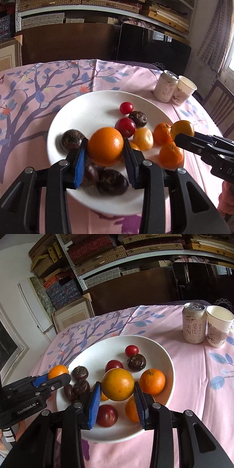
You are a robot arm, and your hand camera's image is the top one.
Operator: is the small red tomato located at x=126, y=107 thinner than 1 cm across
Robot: No.
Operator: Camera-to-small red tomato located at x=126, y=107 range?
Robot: 25.3 cm.
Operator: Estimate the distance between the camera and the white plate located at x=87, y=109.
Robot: 24.9 cm.
